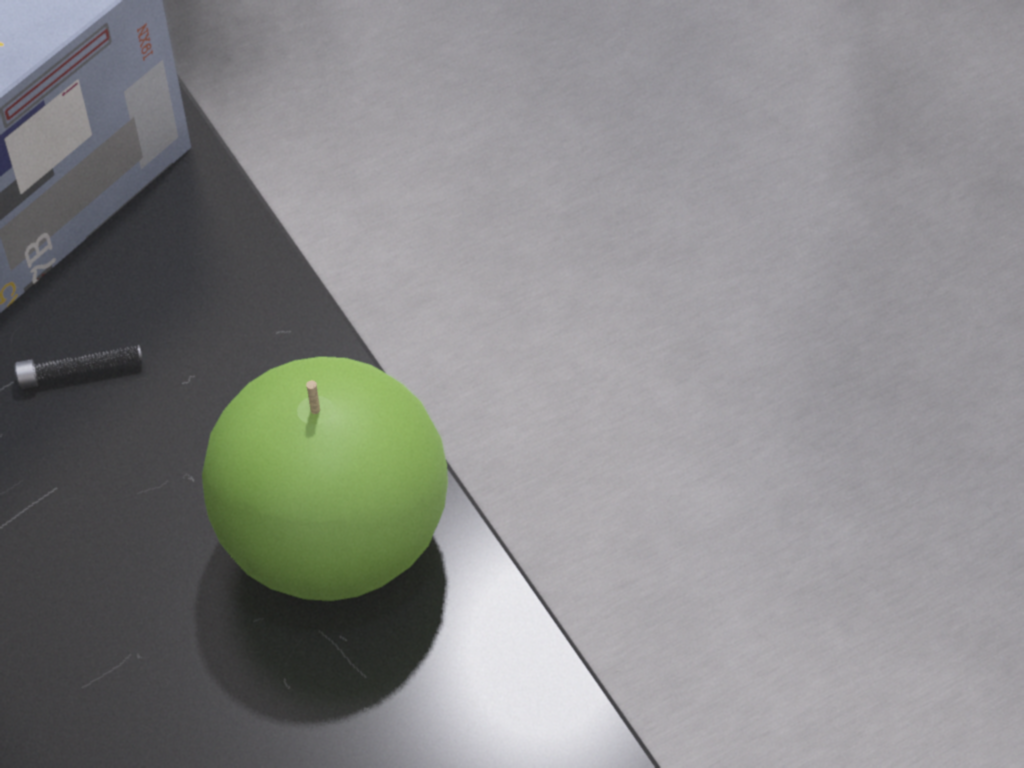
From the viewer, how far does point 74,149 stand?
24.35 inches

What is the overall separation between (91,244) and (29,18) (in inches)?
2.96

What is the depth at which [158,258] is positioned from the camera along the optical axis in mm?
639

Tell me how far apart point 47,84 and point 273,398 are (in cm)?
12.6

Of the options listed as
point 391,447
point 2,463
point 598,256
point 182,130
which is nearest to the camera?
point 391,447

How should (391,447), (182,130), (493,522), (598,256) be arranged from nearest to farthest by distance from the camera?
(391,447)
(182,130)
(493,522)
(598,256)

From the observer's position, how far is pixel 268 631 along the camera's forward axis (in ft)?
1.83

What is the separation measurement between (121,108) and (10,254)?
5.4 centimetres

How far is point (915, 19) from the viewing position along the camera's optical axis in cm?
192.7

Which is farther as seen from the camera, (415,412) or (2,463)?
(2,463)

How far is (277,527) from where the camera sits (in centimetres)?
52.5

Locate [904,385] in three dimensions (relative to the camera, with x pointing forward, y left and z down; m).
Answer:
(1.671, -0.305, 0.001)

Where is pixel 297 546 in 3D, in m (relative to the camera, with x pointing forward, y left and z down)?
(0.526, 0.052, 0.040)

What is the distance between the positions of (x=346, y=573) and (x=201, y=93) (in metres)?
1.41

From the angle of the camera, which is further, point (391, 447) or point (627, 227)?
point (627, 227)

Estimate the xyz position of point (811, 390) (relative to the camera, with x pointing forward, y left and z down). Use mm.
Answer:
(1670, -233, 5)

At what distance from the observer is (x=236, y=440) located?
0.53 metres

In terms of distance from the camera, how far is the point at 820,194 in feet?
5.90

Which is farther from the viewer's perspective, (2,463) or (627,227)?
(627,227)

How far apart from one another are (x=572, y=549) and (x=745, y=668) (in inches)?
6.22

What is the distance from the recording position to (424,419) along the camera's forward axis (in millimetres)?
544

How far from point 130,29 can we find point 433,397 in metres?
1.07

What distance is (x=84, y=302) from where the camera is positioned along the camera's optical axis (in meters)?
0.63
